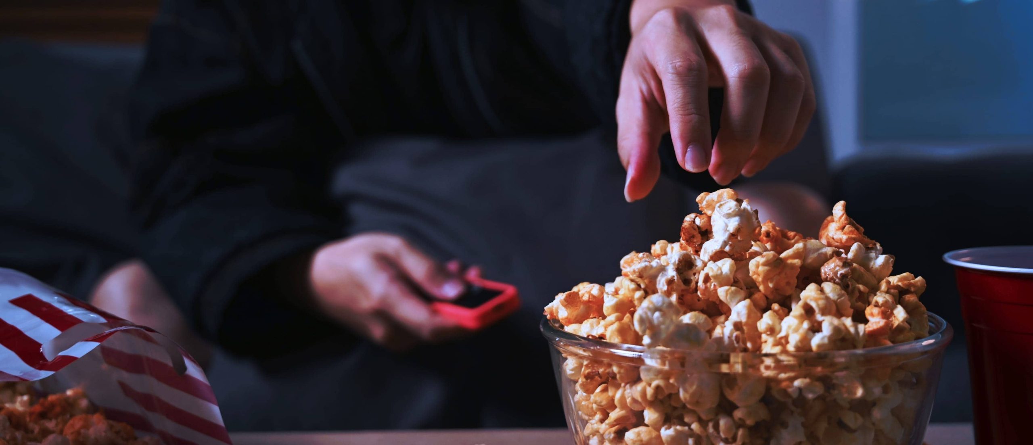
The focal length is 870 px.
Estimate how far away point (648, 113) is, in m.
0.534
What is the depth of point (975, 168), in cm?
108.9
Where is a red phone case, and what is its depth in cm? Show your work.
Position in the image: (484, 310)
Edges: (437, 312), (519, 295)
Size in the image = √((519 - 437)² + (312 - 295)²) = 84 px
Real size ≈ 7.8 cm
Depth = focal length × real size / size in the image = 870 × 7.8 / 84 = 80.8 cm
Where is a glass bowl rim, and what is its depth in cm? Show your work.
Position in the image: (635, 352)
Edges: (542, 333), (948, 343)
Size in the image = √((948 - 542)² + (343 - 333)²) = 406 px
Real size ≈ 19.8 cm
Depth = focal length × real size / size in the image = 870 × 19.8 / 406 = 42.4 cm
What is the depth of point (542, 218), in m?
0.965
